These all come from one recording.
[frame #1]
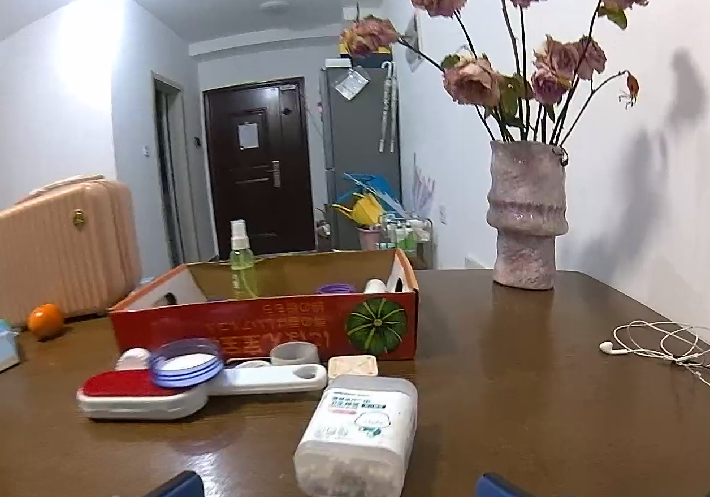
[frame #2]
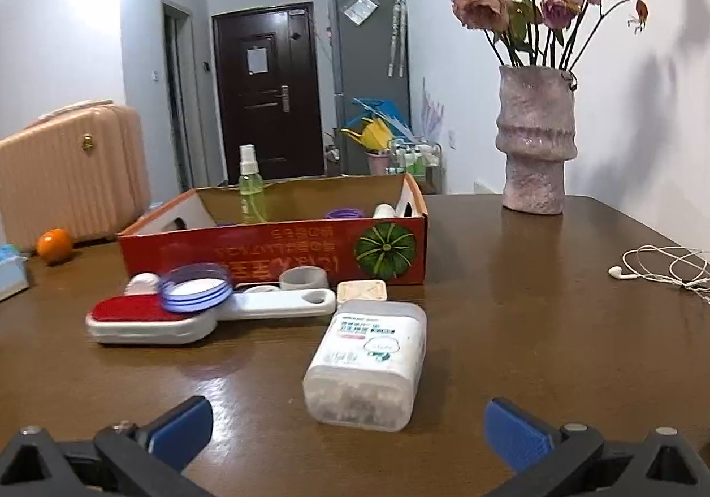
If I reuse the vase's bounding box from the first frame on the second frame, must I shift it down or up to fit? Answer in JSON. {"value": "up"}
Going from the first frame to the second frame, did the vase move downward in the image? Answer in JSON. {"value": "no"}
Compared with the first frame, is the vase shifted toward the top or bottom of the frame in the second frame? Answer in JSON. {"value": "top"}
